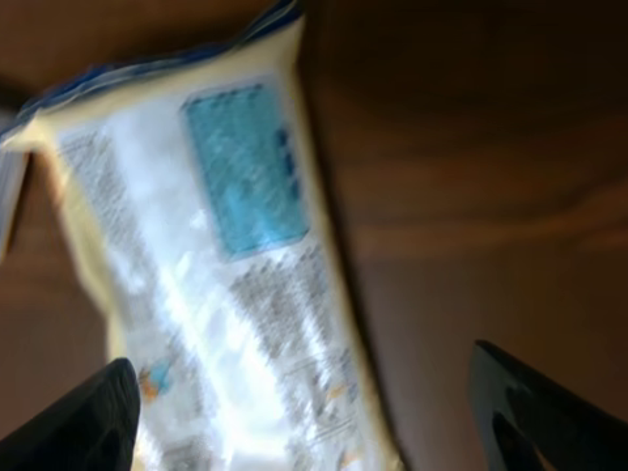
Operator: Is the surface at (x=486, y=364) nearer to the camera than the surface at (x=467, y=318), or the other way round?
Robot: Comparing the surface at (x=467, y=318) with the surface at (x=486, y=364), the nearer to the camera is the surface at (x=486, y=364).
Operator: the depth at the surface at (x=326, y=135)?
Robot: The surface at (x=326, y=135) appears at a camera distance of 18.9 cm.
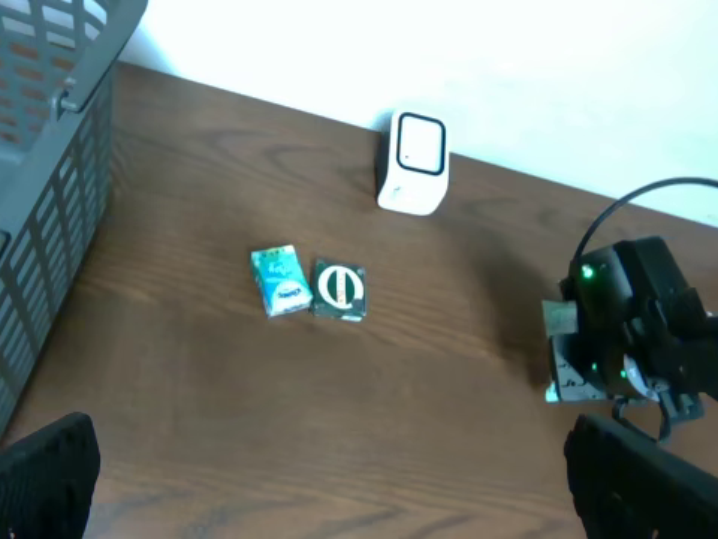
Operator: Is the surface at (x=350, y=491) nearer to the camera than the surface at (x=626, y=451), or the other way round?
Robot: Comparing the surface at (x=626, y=451) with the surface at (x=350, y=491), the nearer to the camera is the surface at (x=626, y=451).
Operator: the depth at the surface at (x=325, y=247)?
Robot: The surface at (x=325, y=247) appears at a camera distance of 62.8 cm.
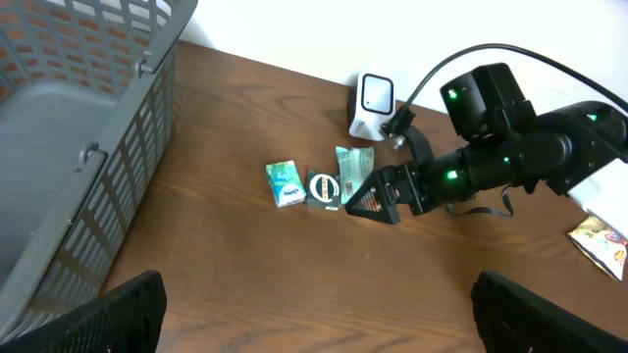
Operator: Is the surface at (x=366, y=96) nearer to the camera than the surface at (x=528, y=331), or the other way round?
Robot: Comparing the surface at (x=528, y=331) with the surface at (x=366, y=96), the nearer to the camera is the surface at (x=528, y=331).
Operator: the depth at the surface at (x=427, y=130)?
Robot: The surface at (x=427, y=130) appears at a camera distance of 76.7 cm.
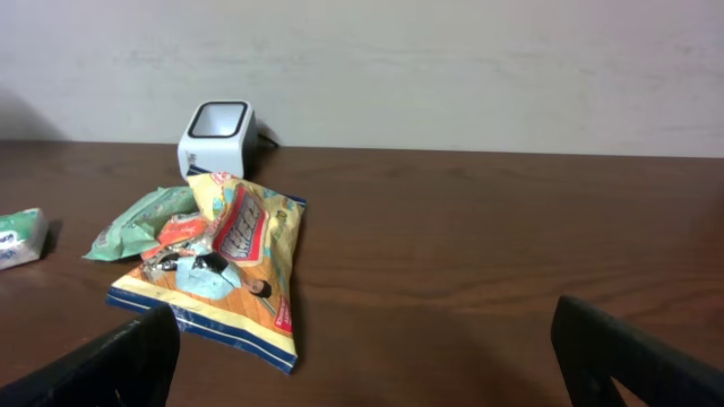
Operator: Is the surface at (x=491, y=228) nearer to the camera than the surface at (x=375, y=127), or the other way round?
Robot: Comparing the surface at (x=375, y=127) with the surface at (x=491, y=228), the nearer to the camera is the surface at (x=491, y=228).
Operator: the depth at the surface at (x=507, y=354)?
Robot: The surface at (x=507, y=354) appears at a camera distance of 27.3 cm.
